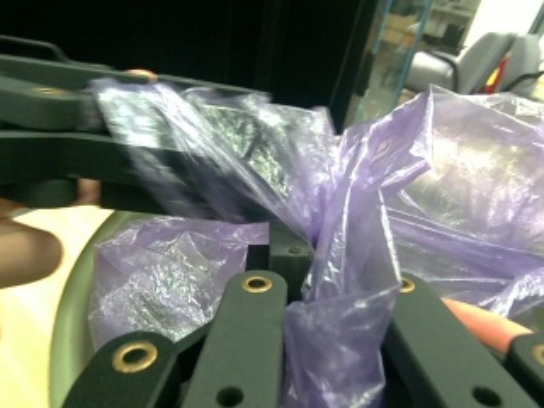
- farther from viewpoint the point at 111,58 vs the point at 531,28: The point at 531,28.
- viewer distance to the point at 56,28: 97.1 cm.
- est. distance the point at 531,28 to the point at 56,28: 430.2 cm.
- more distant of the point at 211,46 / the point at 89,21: The point at 211,46.
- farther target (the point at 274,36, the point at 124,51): The point at 274,36.
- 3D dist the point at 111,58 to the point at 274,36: 64.8 cm.
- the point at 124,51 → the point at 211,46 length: 33.5 cm.
